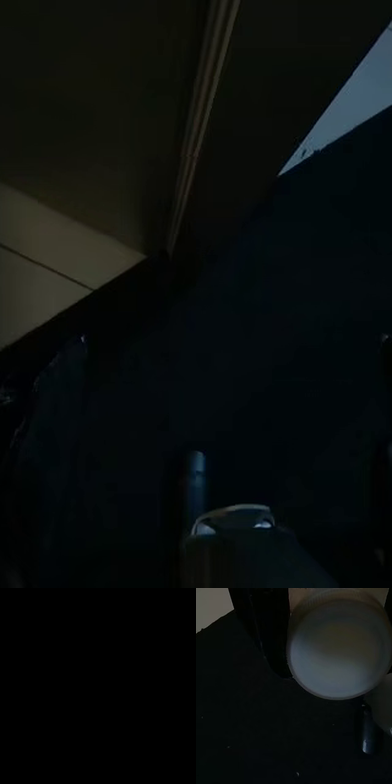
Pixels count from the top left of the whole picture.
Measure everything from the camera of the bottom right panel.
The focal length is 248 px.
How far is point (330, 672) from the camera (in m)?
0.08
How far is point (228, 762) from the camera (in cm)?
55.7
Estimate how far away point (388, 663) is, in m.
0.08
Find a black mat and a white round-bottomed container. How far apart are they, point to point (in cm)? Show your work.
Black mat: at (238, 756), depth ≈ 55.8 cm
White round-bottomed container: at (341, 650), depth ≈ 7.8 cm
Offset in the image plane ≈ 22.2 cm
Depth offset = 55.8 - 7.8 = 48.0 cm
Distance = √(offset in the image plane² + depth offset²) = √(22.2² + 48.0²) = 52.9 cm
